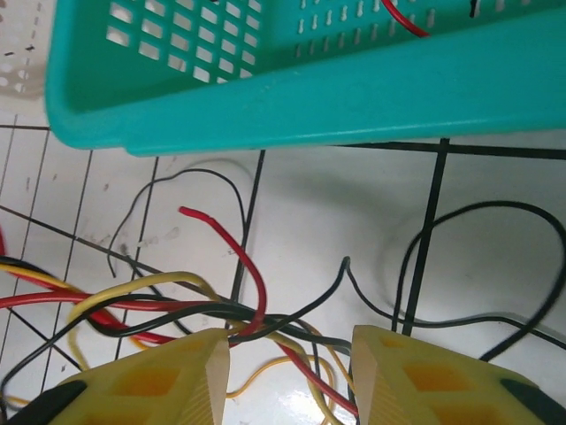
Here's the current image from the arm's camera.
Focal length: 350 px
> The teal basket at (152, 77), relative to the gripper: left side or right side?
Left.
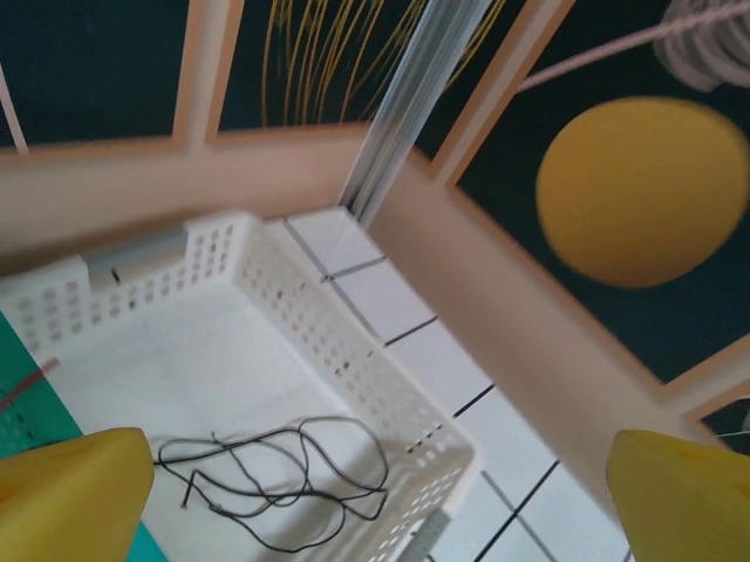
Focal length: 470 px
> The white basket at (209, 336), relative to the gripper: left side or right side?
Left.
